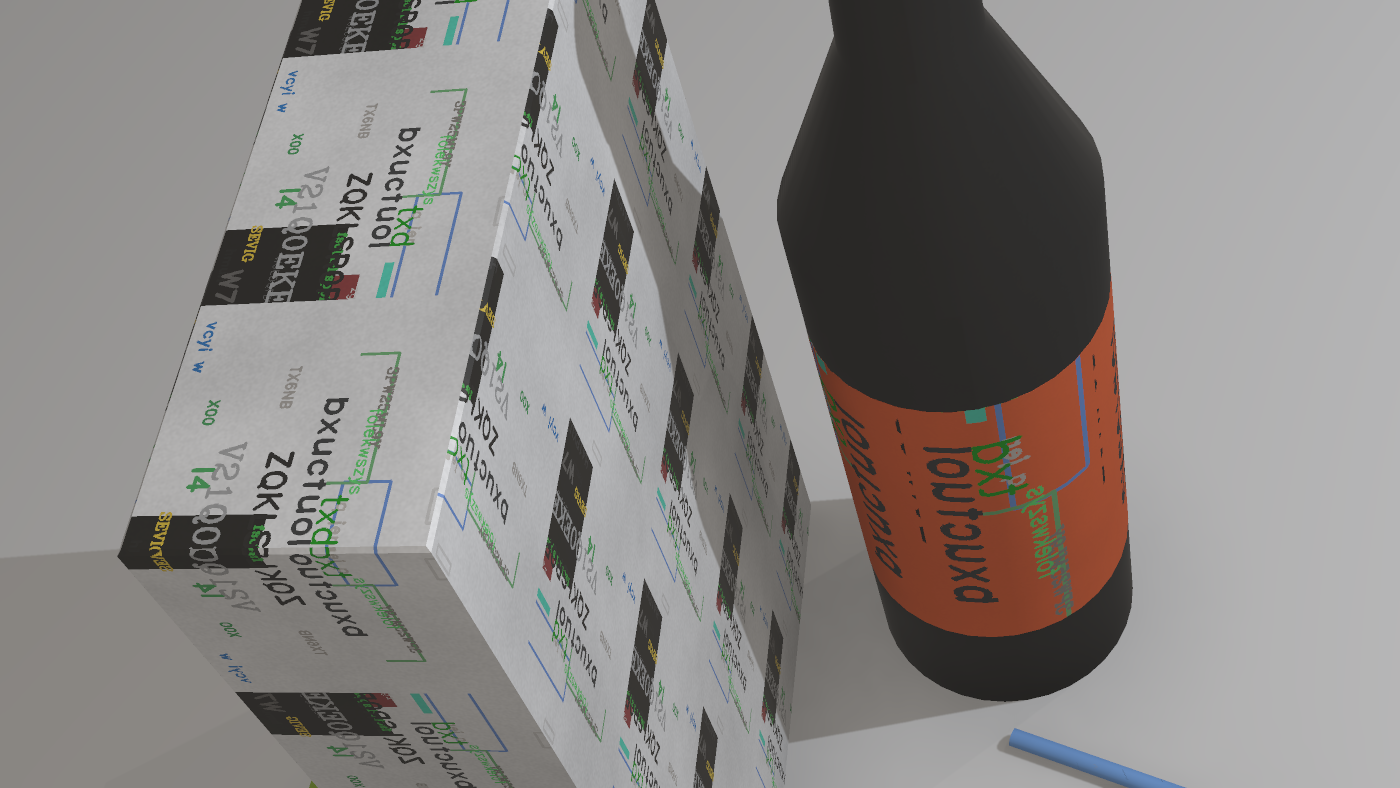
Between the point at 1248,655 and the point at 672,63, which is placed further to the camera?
the point at 1248,655

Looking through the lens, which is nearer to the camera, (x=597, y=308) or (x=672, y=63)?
(x=597, y=308)

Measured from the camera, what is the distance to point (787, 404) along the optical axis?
65.7cm

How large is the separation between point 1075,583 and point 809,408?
0.480 feet

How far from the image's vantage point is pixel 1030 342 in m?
0.443

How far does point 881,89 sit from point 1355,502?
26.4 cm

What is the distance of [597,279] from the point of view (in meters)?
0.403

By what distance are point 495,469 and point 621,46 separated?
0.126 m

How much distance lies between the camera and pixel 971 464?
47.5 centimetres

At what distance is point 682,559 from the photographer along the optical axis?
18.31 inches

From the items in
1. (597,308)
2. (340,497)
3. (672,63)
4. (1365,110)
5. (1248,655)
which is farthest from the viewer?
(1365,110)

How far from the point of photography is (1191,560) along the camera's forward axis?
23.24 inches

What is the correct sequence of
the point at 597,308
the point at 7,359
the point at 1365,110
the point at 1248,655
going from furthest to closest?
the point at 7,359, the point at 1365,110, the point at 1248,655, the point at 597,308

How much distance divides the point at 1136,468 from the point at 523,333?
1.018ft

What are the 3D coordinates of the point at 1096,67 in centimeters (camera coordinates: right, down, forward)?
(14.7, -12.1, 71.7)

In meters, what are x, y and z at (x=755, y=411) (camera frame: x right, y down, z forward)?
(0.016, 0.005, 0.551)

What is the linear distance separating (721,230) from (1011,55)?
4.78 inches

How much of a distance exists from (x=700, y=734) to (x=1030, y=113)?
17.1 centimetres

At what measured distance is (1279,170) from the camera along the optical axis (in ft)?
2.201

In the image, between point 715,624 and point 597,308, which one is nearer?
point 597,308

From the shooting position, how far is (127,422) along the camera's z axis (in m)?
0.716

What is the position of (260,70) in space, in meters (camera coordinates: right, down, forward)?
(-0.185, -0.136, 0.818)

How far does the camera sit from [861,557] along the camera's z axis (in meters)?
0.616
